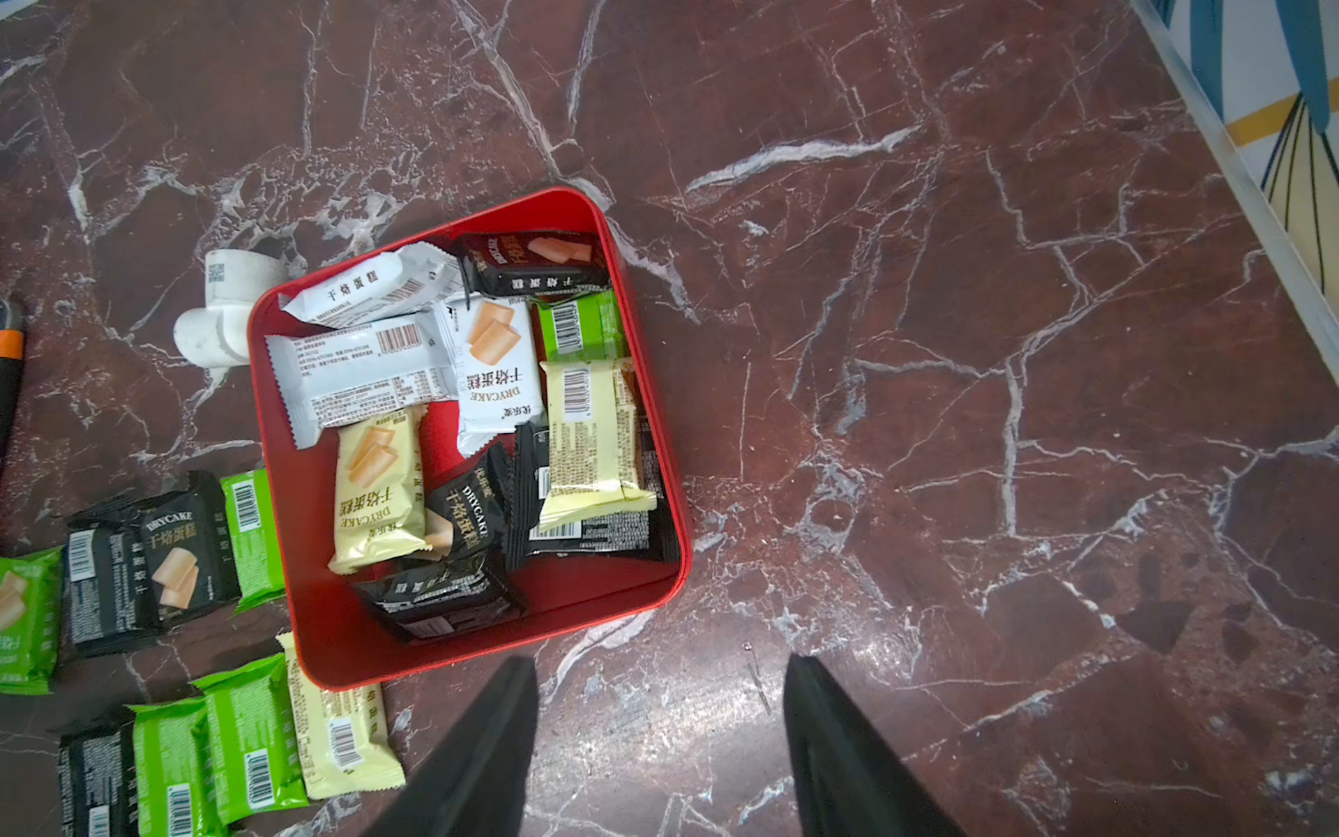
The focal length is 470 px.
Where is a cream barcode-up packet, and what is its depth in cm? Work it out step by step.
Location: (346, 754)
Edges: (294, 719), (382, 702)
Apparent size = sqrt((382 - 294)^2 + (719 - 702)^2) = 90 px
Real size ≈ 4.7 cm
Depth = focal length * real size / apparent size = 470 * 4.7 / 90 = 24.5 cm
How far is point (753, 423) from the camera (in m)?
0.26
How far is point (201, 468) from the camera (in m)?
0.30
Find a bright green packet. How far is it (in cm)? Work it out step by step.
Location: (248, 704)
Edges: (210, 746), (295, 730)
Apparent size = sqrt((295 - 210)^2 + (746 - 730)^2) = 86 px
Real size ≈ 4.8 cm
Depth = focal length * real size / apparent size = 470 * 4.8 / 86 = 26.2 cm
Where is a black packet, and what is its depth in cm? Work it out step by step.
Location: (429, 600)
Edges: (371, 609), (506, 577)
Apparent size = sqrt((506 - 371)^2 + (609 - 577)^2) = 139 px
Real size ≈ 7.1 cm
Depth = focal length * real size / apparent size = 470 * 7.1 / 139 = 24.0 cm
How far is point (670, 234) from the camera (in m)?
0.27
